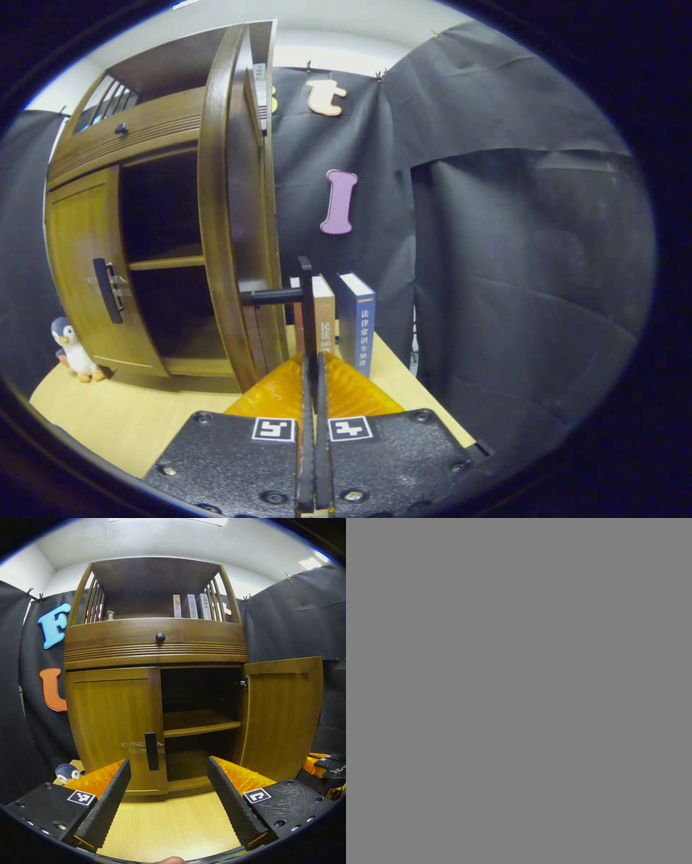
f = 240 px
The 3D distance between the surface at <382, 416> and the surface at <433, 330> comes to 97.9 cm.
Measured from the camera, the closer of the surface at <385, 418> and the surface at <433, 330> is the surface at <385, 418>.
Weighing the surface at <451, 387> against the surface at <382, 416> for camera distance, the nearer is the surface at <382, 416>.
